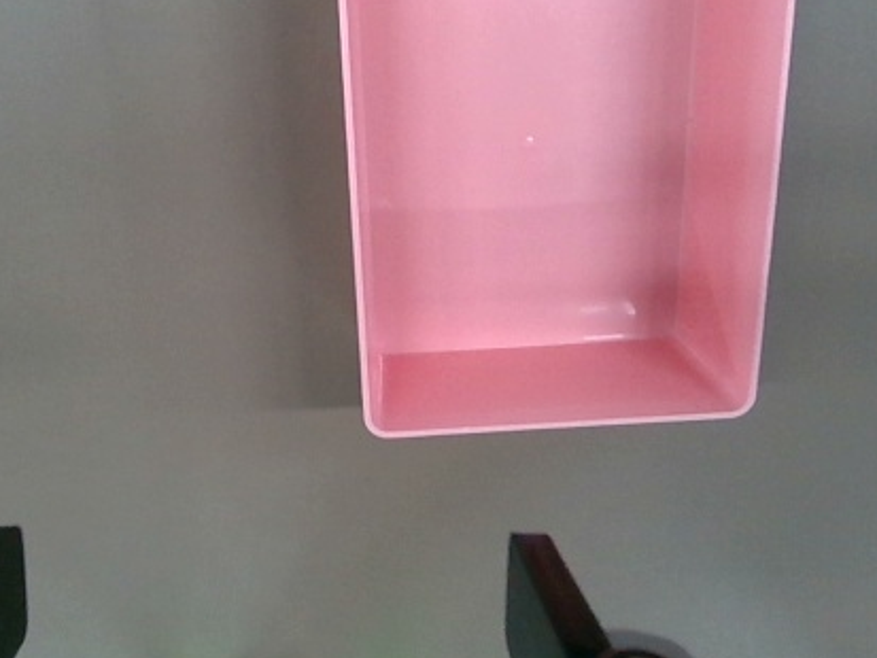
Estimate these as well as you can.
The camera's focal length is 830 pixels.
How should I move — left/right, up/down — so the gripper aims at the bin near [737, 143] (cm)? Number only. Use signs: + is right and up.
[26.0, 8.5]
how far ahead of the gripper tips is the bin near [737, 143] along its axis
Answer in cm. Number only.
33.7
